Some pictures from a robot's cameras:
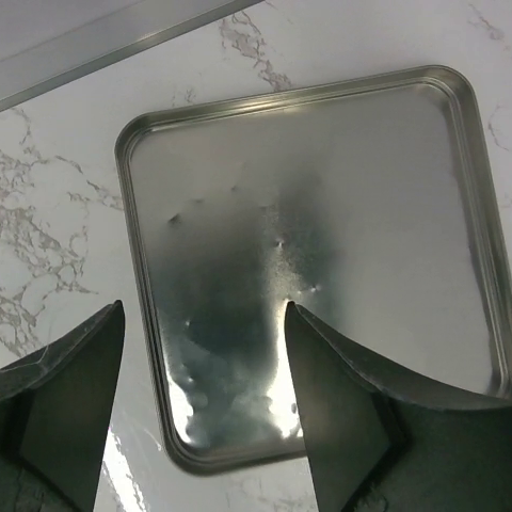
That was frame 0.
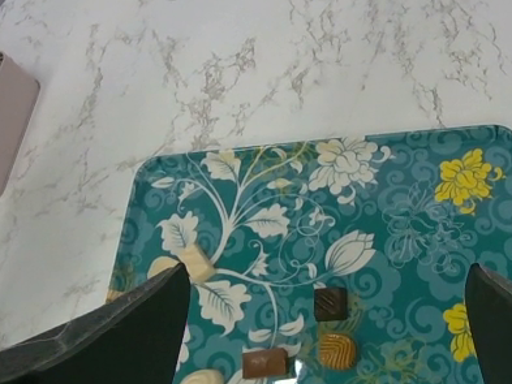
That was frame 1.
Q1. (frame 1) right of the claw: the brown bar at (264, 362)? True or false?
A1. False.

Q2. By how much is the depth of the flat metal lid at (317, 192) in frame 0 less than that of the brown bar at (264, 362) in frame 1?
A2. 7.0 inches.

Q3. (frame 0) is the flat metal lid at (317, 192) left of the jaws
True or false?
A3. False.

